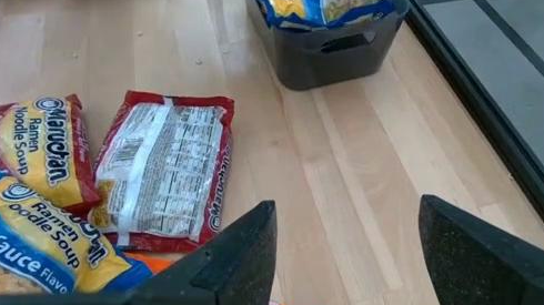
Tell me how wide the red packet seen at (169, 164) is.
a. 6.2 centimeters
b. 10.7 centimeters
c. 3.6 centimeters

b

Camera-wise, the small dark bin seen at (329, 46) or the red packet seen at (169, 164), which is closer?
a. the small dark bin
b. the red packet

b

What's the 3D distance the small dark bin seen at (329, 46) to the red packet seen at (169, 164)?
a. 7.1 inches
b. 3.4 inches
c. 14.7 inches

a

